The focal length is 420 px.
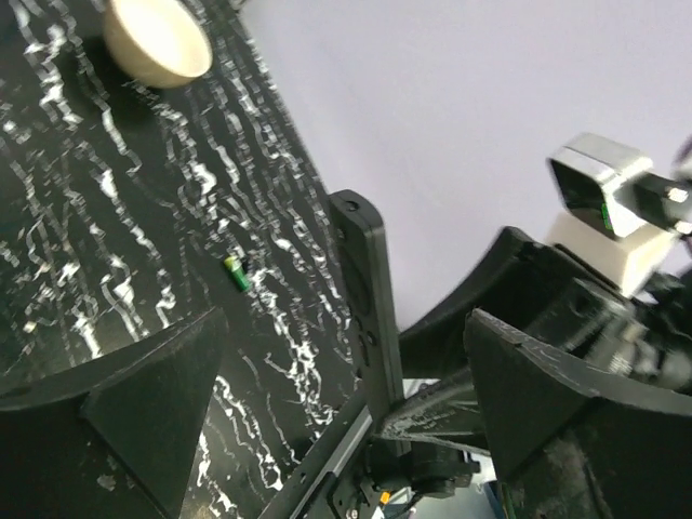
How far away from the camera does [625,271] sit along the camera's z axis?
19.7 centimetres

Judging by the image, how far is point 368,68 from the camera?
721mm

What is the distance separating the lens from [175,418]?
0.345ft

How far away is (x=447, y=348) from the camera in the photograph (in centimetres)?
25.2

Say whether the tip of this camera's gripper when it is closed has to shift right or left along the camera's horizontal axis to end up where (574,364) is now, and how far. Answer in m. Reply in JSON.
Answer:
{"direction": "right", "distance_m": 0.054}

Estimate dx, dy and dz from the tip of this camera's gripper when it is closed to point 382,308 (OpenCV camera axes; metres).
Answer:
(0.016, -0.001, 0.026)

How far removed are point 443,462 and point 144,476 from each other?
1.488 feet

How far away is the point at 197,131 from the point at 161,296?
23.4cm

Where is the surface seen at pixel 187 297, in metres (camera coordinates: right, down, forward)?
(-0.166, 0.036, 0.435)

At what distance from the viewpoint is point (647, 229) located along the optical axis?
0.643ft

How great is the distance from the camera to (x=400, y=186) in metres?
0.758

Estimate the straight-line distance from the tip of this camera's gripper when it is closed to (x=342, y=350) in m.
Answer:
0.479

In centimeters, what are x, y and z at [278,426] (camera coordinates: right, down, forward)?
(-7.8, 18.3, 47.1)

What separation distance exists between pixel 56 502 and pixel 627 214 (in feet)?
0.720

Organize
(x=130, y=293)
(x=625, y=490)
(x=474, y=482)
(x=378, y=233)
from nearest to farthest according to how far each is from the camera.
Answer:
(x=625, y=490), (x=378, y=233), (x=130, y=293), (x=474, y=482)

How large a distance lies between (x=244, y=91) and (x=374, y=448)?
554 mm

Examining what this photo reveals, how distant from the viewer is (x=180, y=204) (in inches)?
18.44

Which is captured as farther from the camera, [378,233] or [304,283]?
[304,283]

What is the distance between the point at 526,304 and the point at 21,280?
1.181 feet

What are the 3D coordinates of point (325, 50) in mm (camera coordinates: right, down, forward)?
(-38, -378, 743)

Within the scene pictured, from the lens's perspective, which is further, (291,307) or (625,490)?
(291,307)

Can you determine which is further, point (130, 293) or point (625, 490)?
point (130, 293)

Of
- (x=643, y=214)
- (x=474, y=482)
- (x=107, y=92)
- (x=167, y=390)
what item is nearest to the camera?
(x=167, y=390)

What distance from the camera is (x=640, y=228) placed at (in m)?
0.197

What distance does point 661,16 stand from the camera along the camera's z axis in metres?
0.542

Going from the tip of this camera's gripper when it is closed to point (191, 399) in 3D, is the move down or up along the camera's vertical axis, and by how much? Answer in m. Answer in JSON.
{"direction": "down", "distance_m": 0.019}

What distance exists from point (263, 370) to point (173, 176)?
243mm
